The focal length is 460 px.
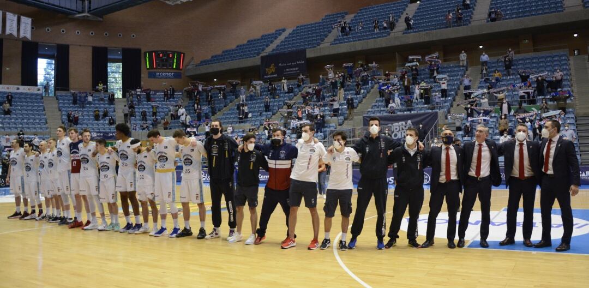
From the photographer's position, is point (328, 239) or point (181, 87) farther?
point (181, 87)

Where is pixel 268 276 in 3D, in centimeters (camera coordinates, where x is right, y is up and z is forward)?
(-33, -166, 582)

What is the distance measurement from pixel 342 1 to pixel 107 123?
23192mm

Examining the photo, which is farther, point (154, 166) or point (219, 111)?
point (219, 111)

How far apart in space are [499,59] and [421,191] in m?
24.0

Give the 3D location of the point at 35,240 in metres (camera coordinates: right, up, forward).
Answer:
(-4.98, -1.85, 8.88)

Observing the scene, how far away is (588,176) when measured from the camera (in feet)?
59.2

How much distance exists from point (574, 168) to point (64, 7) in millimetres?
38646

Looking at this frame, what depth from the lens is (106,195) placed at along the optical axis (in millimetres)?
9812

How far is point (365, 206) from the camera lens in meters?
7.47

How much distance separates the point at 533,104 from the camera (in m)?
22.6

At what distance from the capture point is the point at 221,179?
850 centimetres

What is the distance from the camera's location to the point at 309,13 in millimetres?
42938

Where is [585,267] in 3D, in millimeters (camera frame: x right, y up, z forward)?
(3731, -1577, 5930)

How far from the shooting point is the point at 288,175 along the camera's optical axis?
795 cm

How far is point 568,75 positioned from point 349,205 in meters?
22.6

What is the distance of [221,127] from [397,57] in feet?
88.0

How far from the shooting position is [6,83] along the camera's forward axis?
3600 cm

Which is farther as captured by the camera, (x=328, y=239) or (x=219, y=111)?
(x=219, y=111)

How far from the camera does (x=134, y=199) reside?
977 centimetres

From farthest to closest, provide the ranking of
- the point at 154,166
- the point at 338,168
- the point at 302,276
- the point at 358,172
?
the point at 358,172 > the point at 154,166 > the point at 338,168 > the point at 302,276

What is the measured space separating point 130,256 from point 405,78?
2228 cm

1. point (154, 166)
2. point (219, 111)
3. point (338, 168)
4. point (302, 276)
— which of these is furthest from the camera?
point (219, 111)
